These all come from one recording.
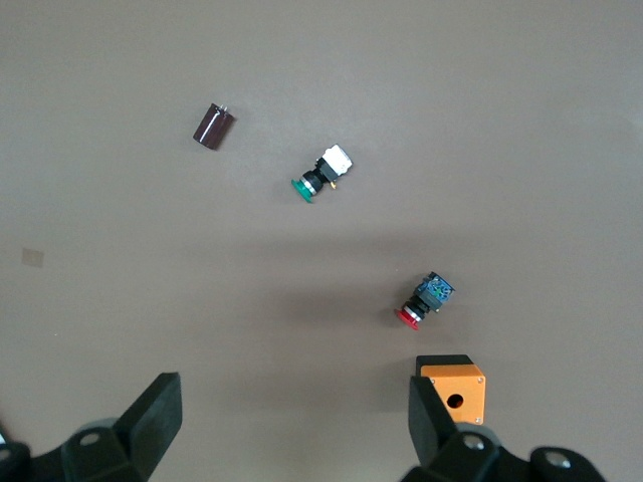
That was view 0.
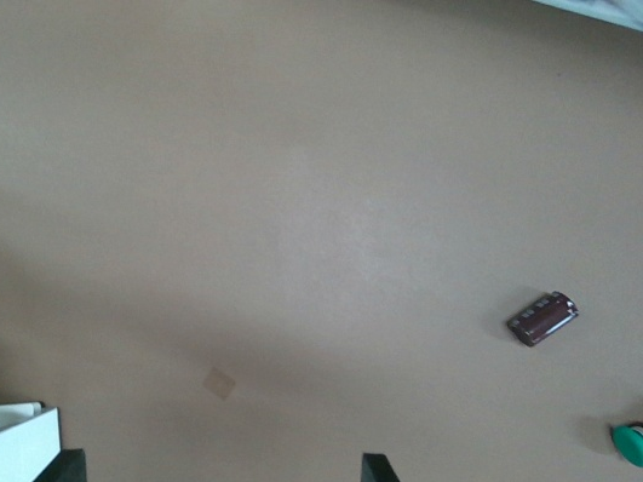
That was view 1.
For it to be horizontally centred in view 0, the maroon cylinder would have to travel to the right.
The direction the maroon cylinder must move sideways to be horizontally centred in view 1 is left.
